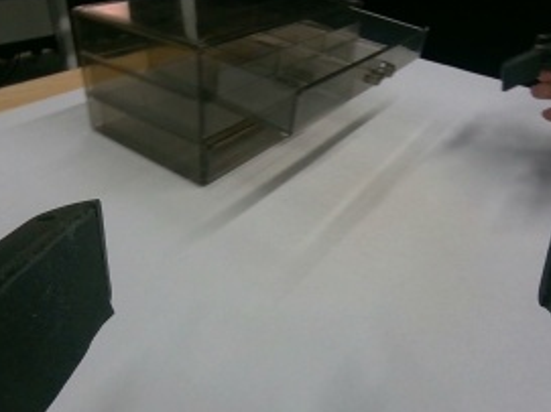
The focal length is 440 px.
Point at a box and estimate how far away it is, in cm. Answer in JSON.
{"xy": [218, 63], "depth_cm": 27.8}
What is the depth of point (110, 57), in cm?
32.8
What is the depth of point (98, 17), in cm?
31.7
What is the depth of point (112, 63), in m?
0.329
